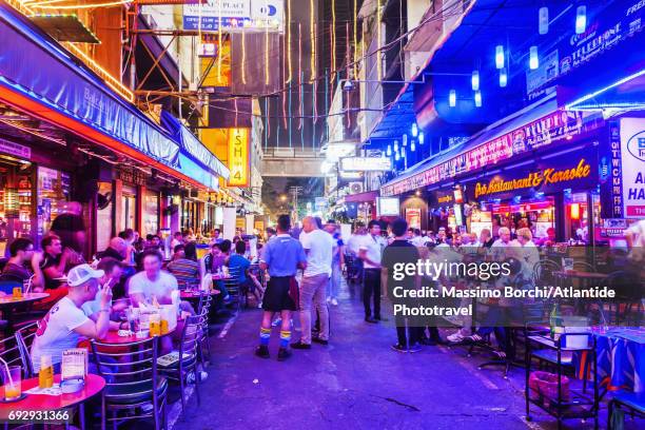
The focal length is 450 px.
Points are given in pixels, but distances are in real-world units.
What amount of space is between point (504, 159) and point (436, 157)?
9586 mm

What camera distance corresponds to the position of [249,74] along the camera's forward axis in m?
15.6

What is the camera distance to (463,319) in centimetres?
820

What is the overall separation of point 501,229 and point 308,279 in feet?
14.4

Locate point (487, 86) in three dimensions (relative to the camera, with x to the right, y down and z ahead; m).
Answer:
(5.85, -4.54, 15.88)

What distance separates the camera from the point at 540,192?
11469 millimetres

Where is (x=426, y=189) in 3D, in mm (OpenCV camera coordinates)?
(5295, -1317, 22828)

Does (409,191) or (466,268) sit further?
(409,191)

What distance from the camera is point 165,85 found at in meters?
15.8

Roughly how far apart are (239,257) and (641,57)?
329 inches

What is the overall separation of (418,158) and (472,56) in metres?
10.7

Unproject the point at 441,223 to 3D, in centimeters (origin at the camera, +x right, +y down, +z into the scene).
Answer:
(580, 44, 2188)

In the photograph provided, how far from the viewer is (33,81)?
420 cm

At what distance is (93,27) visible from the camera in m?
10.8

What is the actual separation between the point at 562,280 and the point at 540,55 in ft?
23.5

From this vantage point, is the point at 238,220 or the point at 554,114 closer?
the point at 554,114

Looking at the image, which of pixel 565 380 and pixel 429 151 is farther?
pixel 429 151

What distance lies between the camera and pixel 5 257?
8195 millimetres

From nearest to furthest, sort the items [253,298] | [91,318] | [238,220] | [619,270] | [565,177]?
[91,318]
[619,270]
[565,177]
[253,298]
[238,220]

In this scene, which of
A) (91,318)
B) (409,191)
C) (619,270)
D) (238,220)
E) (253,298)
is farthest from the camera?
(238,220)

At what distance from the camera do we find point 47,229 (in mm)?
9180

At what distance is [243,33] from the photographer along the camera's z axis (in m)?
15.5

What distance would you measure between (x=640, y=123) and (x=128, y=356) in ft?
29.6
